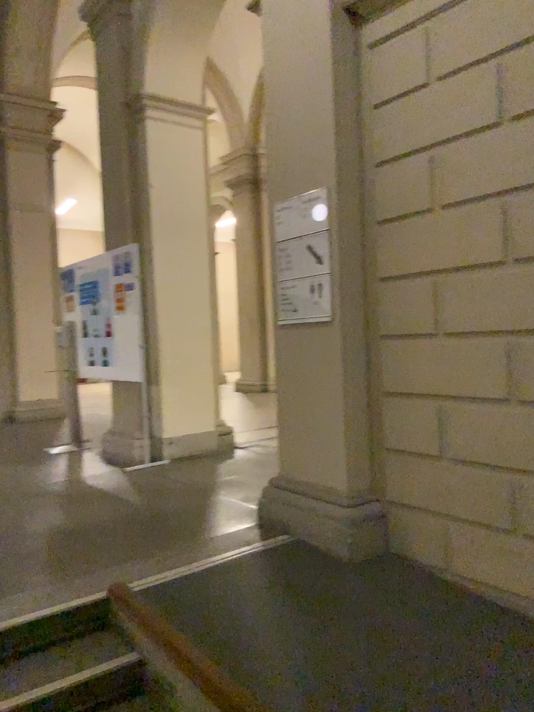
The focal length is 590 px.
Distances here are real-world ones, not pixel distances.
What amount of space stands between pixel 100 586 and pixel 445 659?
146 cm

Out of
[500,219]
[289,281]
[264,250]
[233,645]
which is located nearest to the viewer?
[233,645]

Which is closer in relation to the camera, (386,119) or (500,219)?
(500,219)

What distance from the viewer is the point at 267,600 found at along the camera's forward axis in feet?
8.10

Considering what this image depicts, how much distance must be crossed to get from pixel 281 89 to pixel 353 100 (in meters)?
0.43

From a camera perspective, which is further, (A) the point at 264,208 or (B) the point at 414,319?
(A) the point at 264,208

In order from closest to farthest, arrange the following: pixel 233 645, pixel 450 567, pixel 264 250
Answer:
pixel 233 645
pixel 450 567
pixel 264 250

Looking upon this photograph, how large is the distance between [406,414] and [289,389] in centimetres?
64

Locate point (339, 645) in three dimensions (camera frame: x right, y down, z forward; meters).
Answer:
(0.27, 1.09, 2.16)

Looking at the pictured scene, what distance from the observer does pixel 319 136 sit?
3.04 metres

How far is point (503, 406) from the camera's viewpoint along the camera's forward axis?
2486 millimetres

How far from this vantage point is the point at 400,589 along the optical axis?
2.57m

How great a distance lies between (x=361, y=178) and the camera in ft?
9.82

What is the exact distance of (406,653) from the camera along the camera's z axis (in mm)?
2117

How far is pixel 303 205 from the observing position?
309 centimetres

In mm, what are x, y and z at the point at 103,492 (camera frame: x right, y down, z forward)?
(-1137, 1005, 4121)

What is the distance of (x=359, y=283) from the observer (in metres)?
2.99

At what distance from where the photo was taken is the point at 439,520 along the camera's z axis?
2.72 m

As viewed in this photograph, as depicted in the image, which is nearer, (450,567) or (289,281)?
(450,567)

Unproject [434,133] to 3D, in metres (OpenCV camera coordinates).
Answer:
(0.75, -0.96, 2.65)

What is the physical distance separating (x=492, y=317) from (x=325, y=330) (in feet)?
2.97

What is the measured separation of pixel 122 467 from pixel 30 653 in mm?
2663

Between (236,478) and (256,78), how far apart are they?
277cm
